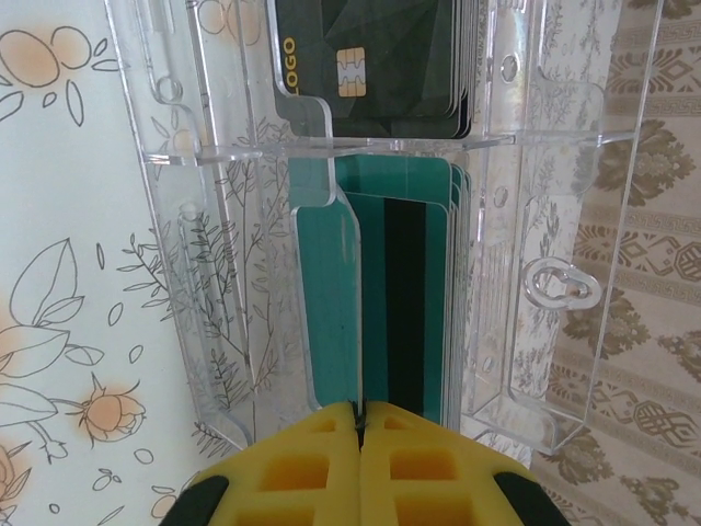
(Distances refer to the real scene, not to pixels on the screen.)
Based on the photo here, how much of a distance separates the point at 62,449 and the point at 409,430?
117 millimetres

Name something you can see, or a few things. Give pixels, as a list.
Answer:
- teal credit card (329,307)

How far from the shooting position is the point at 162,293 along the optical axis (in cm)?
13.9

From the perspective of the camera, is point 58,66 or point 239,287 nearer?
point 58,66

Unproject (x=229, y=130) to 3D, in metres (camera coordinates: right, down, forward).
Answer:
(-0.041, -0.043, 0.141)

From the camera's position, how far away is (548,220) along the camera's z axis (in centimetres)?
31.0

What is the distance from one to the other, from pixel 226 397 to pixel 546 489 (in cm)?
42.9

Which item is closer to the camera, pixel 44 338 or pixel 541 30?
pixel 44 338

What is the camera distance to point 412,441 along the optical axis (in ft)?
0.238

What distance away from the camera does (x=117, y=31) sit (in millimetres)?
114

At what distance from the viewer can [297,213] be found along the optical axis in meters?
0.113

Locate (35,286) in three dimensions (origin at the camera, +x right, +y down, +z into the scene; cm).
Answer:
(-8.7, 0.7, 11.6)

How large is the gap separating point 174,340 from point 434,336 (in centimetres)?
9.0

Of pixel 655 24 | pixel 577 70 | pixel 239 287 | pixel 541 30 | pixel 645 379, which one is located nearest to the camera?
pixel 239 287

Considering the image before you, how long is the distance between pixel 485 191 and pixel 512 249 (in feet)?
0.190

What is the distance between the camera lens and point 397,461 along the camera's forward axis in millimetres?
69

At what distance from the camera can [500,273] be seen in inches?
11.22

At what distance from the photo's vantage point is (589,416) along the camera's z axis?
16.06 inches
